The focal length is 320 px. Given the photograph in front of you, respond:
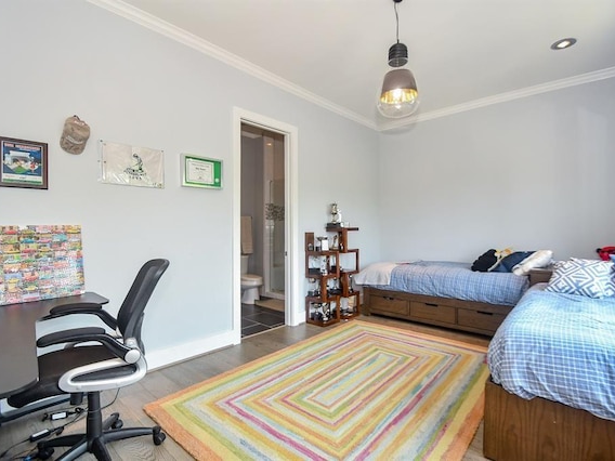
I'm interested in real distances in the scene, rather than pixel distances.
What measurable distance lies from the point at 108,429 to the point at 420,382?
1.99 metres

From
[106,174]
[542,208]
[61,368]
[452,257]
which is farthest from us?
[452,257]

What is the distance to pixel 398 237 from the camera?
16.4ft

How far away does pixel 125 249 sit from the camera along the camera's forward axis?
2441 mm

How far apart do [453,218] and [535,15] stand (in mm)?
2532

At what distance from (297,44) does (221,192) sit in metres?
1.48

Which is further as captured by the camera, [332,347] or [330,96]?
[330,96]

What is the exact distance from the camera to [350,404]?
2057 millimetres

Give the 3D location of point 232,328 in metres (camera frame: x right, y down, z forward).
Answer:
(-0.73, 0.95, 3.15)

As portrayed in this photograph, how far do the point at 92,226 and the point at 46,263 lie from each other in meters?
0.36

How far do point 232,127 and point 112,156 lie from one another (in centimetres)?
112

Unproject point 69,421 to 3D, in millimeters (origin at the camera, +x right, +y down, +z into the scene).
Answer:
(-1406, 1131, 1943)

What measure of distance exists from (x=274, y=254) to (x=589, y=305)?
13.2 feet

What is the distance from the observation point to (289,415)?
194 cm

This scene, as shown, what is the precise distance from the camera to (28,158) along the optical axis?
205 cm

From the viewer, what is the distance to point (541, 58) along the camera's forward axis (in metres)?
3.11

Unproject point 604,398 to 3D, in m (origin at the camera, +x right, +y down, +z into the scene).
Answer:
(1.22, 0.69, 1.30)

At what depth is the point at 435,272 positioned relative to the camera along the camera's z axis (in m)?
3.65

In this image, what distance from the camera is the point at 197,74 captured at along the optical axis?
9.44 feet

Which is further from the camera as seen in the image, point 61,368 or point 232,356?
point 232,356

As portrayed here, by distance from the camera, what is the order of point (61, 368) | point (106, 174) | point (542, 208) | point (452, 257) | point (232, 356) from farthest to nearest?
point (452, 257), point (542, 208), point (232, 356), point (106, 174), point (61, 368)

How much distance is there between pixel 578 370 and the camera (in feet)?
4.47

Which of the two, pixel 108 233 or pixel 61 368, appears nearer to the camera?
pixel 61 368
